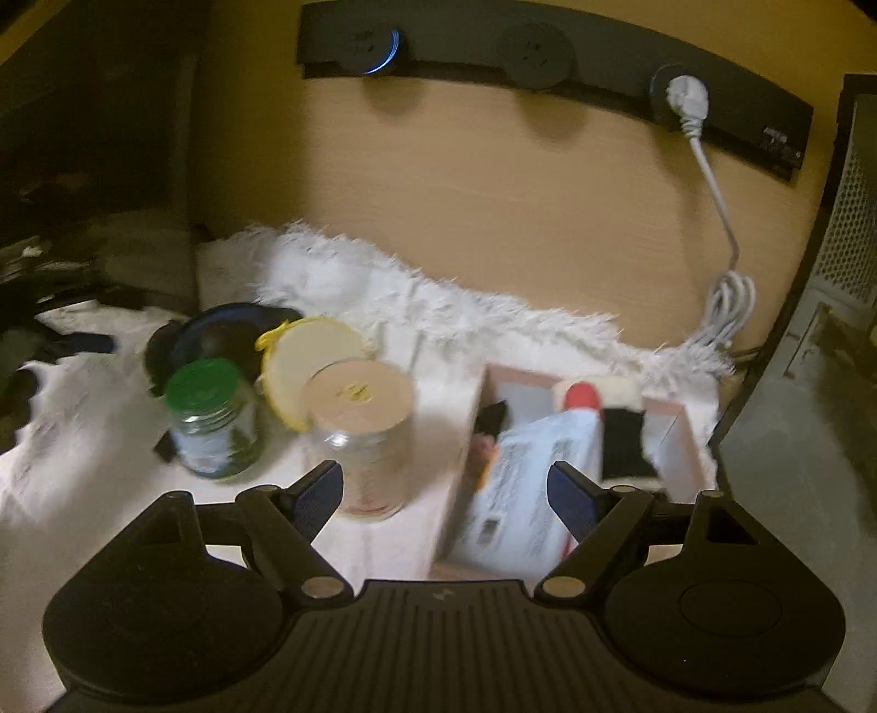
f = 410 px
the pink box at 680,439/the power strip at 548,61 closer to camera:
the power strip
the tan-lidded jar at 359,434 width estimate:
2.5 inches
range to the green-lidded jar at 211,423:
10.0 inches
